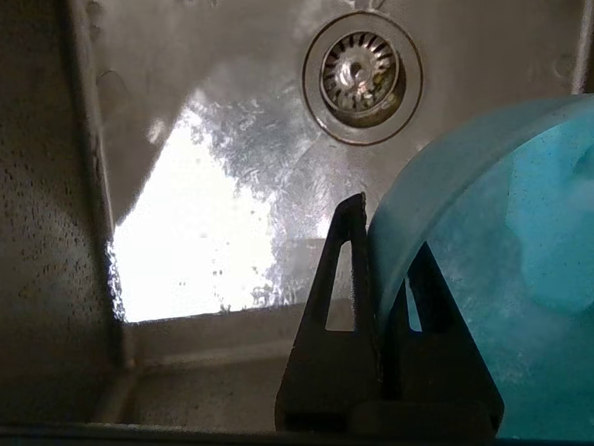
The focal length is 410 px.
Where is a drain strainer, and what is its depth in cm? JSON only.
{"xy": [363, 69], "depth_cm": 37.4}
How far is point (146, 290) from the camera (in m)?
0.37
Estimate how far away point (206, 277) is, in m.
0.38
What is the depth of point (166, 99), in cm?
33.5
